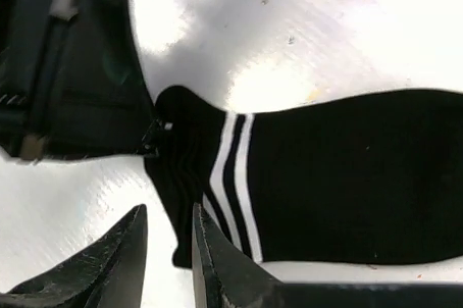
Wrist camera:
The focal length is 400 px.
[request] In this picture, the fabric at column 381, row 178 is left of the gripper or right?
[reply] Looks like right.
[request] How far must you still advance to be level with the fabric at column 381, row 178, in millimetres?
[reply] 35 mm forward.
